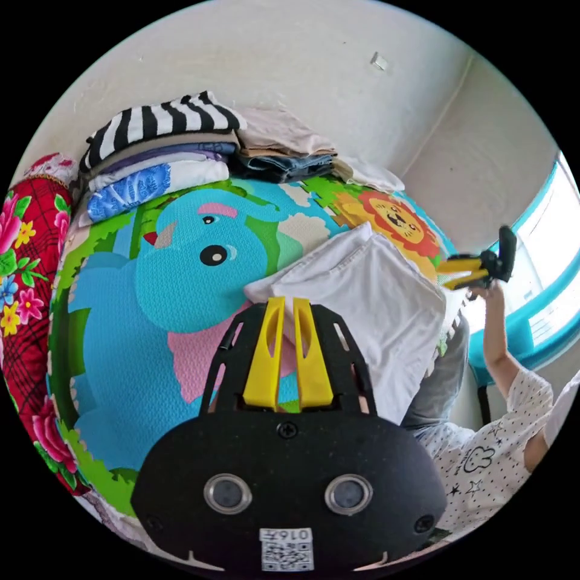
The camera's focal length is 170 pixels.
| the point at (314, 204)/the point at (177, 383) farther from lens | the point at (314, 204) |
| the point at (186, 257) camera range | 281 millimeters |
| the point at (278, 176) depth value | 458 millimeters |
